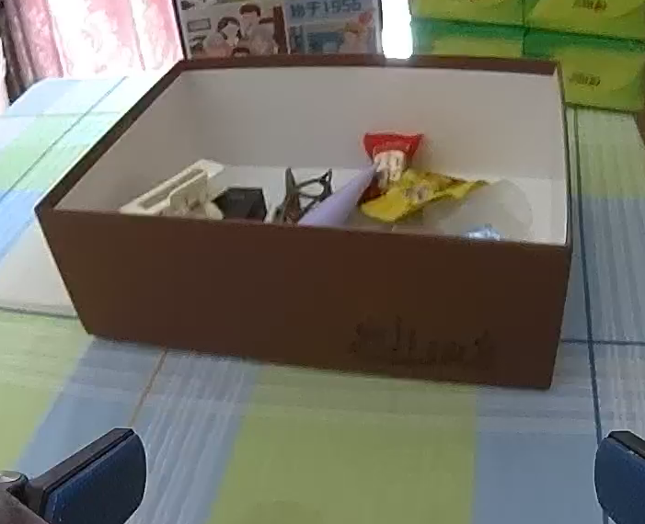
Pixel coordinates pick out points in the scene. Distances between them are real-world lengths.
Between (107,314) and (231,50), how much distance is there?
0.368m

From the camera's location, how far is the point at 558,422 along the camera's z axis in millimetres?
395

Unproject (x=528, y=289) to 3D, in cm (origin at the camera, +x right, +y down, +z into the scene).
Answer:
(11.2, 1.5, 36.4)

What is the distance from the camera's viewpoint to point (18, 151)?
30.46 inches

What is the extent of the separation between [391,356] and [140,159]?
0.274 metres

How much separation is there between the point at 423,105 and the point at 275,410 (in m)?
0.292

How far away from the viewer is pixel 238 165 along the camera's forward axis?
66.7 centimetres

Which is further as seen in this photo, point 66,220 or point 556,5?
point 556,5

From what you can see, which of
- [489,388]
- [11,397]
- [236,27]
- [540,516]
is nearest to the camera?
[540,516]

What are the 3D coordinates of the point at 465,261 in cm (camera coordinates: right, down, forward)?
(7.6, 0.0, 36.4)

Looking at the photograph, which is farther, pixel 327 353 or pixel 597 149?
pixel 597 149

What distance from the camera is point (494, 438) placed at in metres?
0.394

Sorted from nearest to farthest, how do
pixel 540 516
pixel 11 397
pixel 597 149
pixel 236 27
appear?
pixel 540 516, pixel 11 397, pixel 597 149, pixel 236 27

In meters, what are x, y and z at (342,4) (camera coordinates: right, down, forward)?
(0.019, -0.274, 0.698)

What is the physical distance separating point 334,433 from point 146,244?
0.164 metres

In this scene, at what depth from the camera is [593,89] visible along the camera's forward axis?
66.5cm

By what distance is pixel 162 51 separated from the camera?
1.755 m

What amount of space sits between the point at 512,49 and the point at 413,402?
1.408 feet

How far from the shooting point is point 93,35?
68.98 inches

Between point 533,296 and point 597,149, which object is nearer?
point 533,296

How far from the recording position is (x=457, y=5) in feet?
2.240

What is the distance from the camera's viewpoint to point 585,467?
1.203ft

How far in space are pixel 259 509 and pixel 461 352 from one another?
152mm
